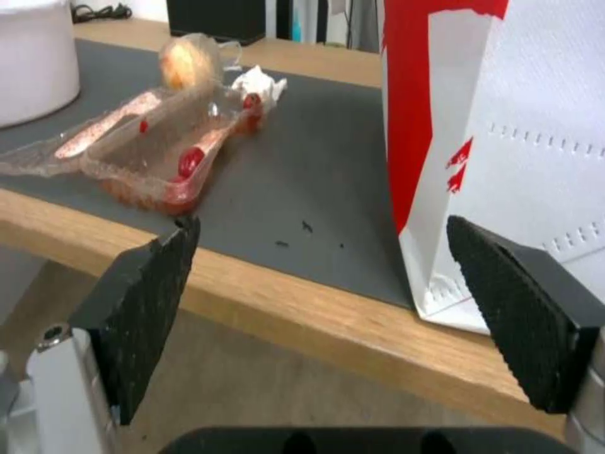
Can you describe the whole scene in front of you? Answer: My two dark gripper fingers are in front of a table with a dark grey top and a light wooden edge. On the left are a white container and some clear plastic packaging with red pieces in it, next to a crumpled white tissue-like item, and on the right stands a white bag-like item with red markings. A few small dark bits lie on the tabletop, and a black cable and other items are in the background.
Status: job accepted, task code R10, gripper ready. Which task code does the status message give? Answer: Task code R10.
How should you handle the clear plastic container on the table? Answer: Grip it gently and keep it level, since the thin plastic could crush and the red pieces inside could spill.
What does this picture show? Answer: It shows a wood-edged table with a dark grey surface, holding clear plastic packaging with some red pieces in it, a red and white bag-like item and a white container, seen between two dark gripper fingers.
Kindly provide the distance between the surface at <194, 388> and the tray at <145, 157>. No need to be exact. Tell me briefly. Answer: Somewhere around 78cm.
